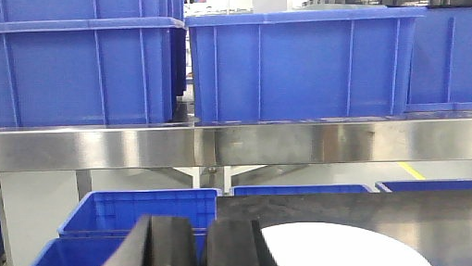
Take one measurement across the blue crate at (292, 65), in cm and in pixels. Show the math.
True size ~ 31.9 cm
Edge pixels: (194, 70), (409, 60)
Apparent size = sqrt((409 - 194)**2 + (70 - 60)**2) = 215 px
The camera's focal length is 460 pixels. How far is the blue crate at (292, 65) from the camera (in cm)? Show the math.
Distance from the camera = focal length * true size / apparent size = 460 * 31.9 / 215 = 68.3 cm
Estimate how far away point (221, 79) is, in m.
0.697
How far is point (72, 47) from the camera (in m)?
0.678
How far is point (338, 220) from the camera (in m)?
0.565
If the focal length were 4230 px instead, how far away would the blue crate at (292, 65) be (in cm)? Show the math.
Distance from the camera = focal length * true size / apparent size = 4230 * 31.9 / 215 = 627.6 cm
